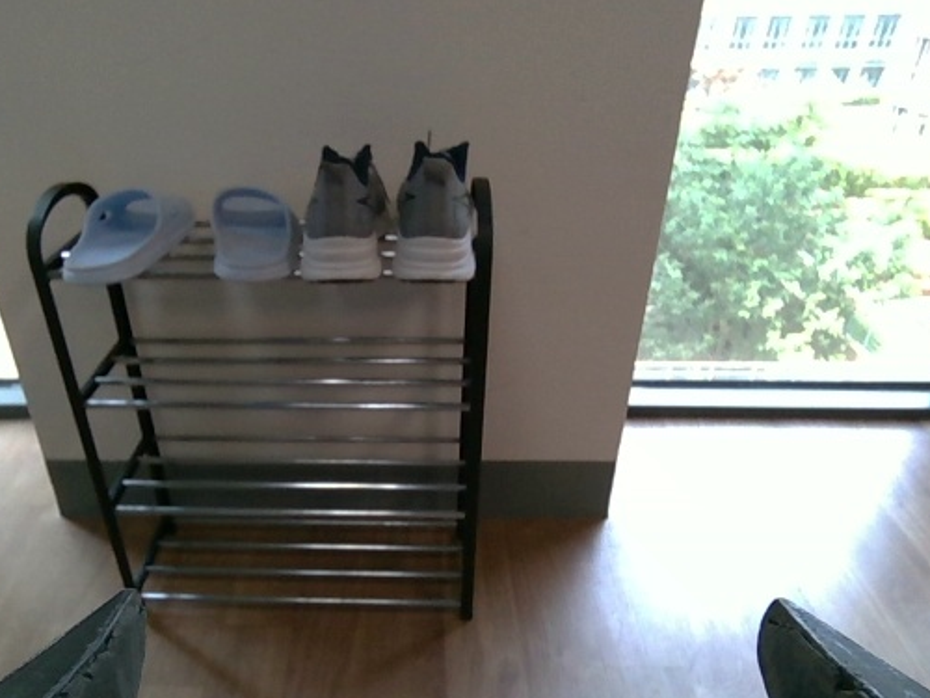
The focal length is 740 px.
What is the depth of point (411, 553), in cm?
117.5
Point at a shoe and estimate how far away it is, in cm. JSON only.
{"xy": [436, 214], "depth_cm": 74.1}
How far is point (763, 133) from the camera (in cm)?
133.3
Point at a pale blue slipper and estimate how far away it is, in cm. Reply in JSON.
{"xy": [134, 228], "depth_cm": 78.8}
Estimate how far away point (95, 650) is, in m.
0.08
